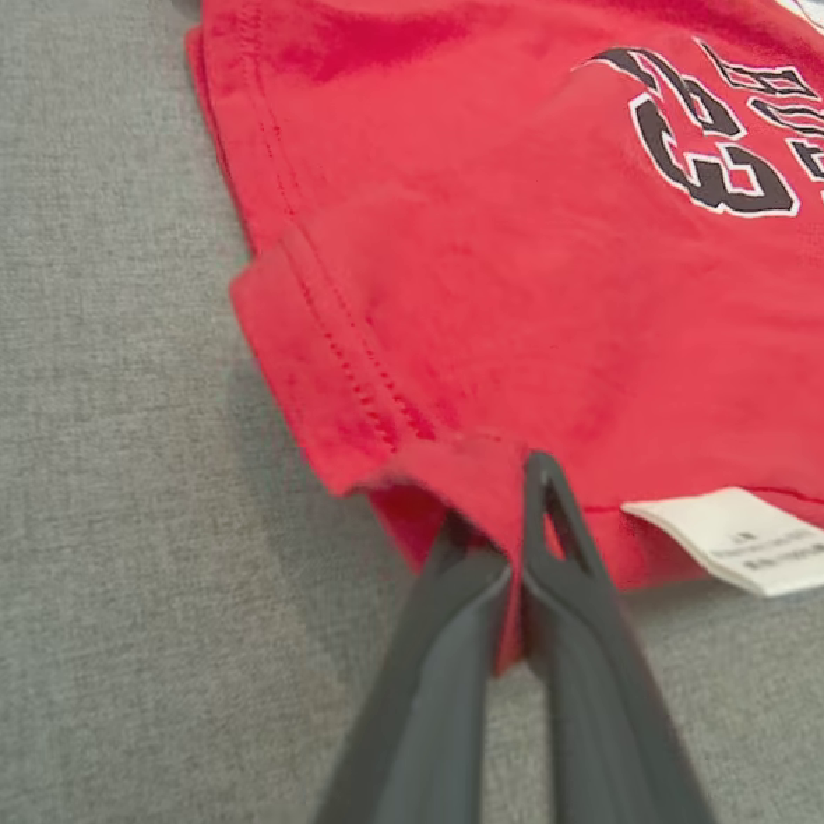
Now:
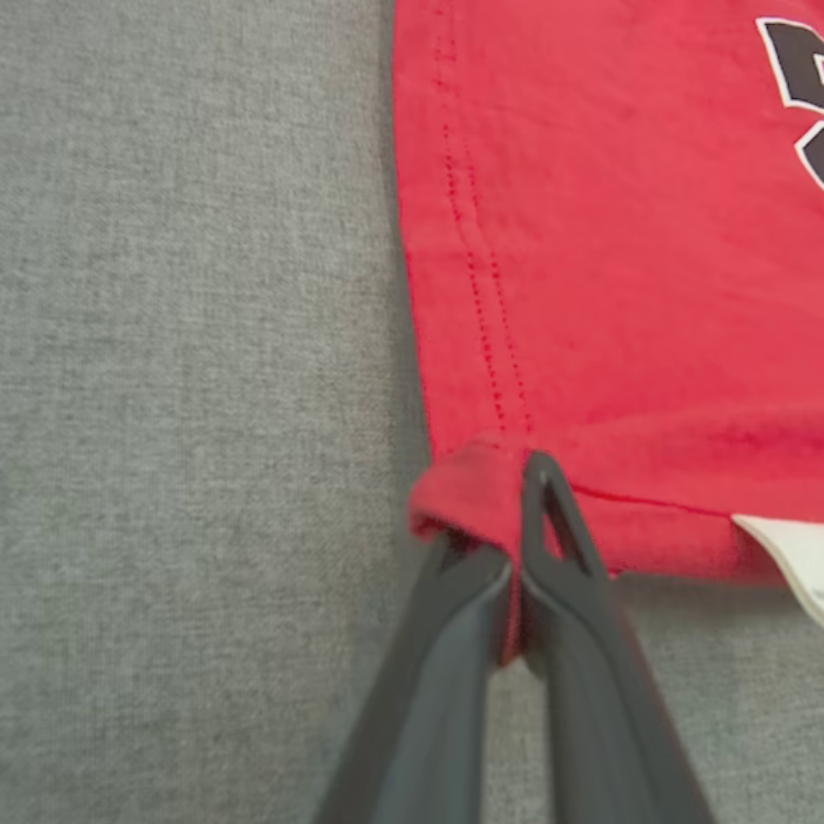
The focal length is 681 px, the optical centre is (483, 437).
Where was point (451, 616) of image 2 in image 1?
on the gripper
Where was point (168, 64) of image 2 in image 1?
[3, 375]
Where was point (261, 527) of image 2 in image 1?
out of view
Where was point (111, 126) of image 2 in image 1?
out of view
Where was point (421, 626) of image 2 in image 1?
on the gripper
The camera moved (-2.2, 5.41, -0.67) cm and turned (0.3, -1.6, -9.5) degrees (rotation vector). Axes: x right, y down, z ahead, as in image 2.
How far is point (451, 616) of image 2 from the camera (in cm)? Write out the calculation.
In image 1: it moves with the camera, so can't triangulate
Depth by eye ≈ 7.1 cm
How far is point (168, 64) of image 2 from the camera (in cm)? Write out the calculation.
In image 1: (3, 375)
Lens distortion: too large to triangulate
Depth by eye ≈ 14.6 cm
